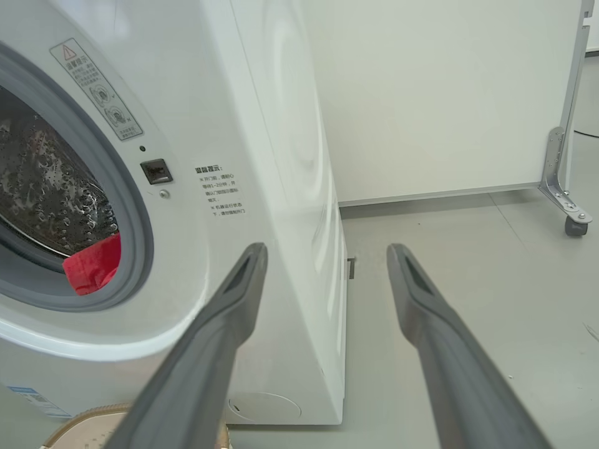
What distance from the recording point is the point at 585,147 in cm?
106.6

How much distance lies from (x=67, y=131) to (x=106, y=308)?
22.0cm

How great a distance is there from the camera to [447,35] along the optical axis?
0.669 meters

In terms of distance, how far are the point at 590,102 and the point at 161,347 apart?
2.079 metres

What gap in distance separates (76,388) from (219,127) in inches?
19.82

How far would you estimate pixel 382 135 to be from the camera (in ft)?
2.625

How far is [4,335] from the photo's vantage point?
16.14 inches

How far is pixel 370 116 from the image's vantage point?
779 mm

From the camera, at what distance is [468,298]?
2.062 ft

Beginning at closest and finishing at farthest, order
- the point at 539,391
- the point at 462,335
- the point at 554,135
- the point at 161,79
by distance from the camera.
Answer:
the point at 462,335
the point at 161,79
the point at 539,391
the point at 554,135

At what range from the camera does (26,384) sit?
1.597ft

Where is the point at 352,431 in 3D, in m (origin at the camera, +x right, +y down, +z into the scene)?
(0.083, 0.331, 0.460)

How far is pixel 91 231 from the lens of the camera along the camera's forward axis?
0.600 metres

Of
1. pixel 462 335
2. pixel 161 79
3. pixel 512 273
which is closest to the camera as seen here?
pixel 462 335

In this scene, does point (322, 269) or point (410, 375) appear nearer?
point (322, 269)

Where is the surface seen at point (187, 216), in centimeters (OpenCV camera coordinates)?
(-10.3, -0.7, 28.1)

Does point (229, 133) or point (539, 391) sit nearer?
point (229, 133)

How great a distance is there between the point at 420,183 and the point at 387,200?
0.336ft

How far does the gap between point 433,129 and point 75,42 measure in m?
0.750

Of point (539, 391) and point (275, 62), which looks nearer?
point (275, 62)

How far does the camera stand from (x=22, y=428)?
1.888ft

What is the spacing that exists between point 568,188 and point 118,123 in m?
1.044

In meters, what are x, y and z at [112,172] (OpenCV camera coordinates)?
(-0.161, -0.044, 0.268)
